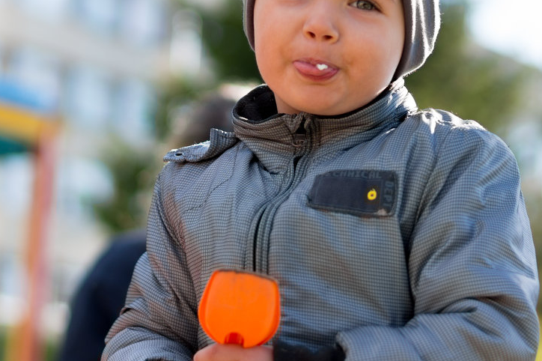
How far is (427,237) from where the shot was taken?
4.52 feet

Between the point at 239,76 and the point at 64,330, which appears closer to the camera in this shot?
the point at 64,330

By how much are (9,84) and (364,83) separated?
5.61 meters

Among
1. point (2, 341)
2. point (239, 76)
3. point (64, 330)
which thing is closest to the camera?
point (64, 330)

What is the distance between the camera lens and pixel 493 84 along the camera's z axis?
541 inches

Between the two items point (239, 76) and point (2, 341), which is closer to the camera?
point (239, 76)

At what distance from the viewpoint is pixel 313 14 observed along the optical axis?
147 centimetres

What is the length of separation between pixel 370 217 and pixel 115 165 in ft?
47.1

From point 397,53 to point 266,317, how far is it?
1.57 feet

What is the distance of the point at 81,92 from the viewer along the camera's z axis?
32.7 m

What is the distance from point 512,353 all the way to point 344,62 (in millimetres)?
449

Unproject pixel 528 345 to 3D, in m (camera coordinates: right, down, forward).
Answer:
(0.32, 0.20, 1.34)

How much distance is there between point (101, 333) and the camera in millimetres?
3350

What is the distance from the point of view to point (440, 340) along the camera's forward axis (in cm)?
130

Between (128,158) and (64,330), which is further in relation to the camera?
(128,158)

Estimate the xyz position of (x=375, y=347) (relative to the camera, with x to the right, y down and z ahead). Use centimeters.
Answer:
(12, 20, 130)

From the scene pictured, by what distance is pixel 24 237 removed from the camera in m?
26.6

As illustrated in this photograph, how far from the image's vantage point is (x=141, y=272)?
1597mm

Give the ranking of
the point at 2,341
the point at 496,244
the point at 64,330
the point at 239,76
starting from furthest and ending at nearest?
the point at 2,341
the point at 239,76
the point at 64,330
the point at 496,244

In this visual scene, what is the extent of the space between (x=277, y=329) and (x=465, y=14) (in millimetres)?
12836

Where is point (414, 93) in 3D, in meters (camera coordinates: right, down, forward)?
(1.68, -1.02, 12.71)

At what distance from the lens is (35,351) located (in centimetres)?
742

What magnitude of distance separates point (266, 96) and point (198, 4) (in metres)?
13.2
